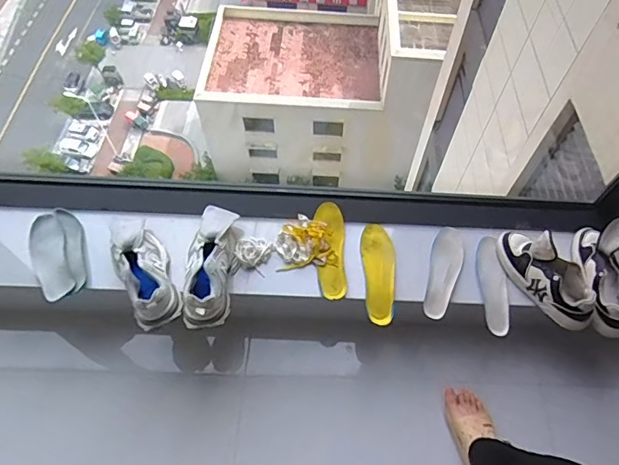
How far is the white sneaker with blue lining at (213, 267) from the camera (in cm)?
116.6
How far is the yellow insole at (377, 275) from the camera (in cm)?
122.3
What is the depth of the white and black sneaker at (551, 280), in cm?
117.6
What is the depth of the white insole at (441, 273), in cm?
123.4
